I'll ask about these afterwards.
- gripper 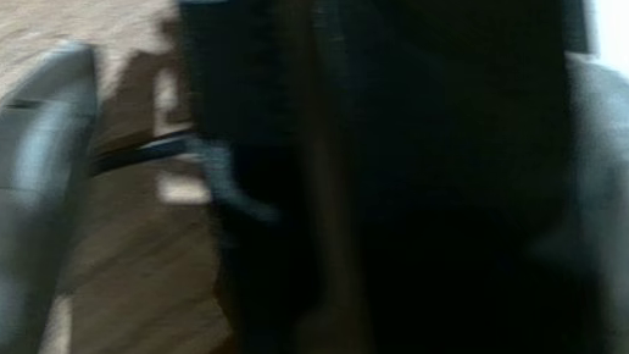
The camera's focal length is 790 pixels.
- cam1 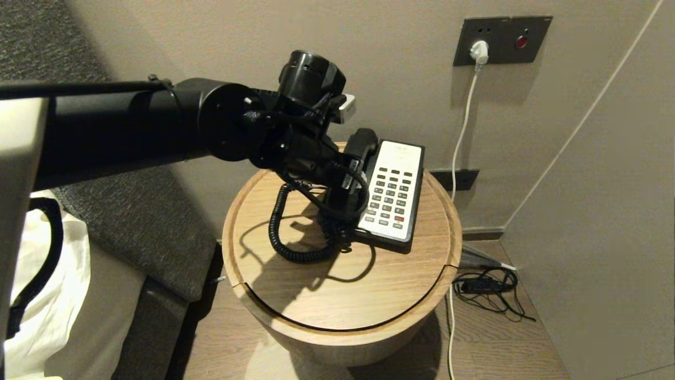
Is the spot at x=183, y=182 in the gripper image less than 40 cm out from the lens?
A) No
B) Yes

B

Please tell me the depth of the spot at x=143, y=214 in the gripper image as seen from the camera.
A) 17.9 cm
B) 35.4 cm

A

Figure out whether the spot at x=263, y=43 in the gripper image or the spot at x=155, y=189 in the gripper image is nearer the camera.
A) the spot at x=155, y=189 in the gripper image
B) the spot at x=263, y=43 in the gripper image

B

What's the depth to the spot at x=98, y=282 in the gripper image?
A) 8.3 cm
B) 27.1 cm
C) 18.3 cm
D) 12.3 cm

C

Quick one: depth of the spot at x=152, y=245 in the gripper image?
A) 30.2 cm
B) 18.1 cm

B

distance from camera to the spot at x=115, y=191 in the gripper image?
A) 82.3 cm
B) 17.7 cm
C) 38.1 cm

B

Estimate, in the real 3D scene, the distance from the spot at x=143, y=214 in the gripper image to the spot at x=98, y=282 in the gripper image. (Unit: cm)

2.0 cm

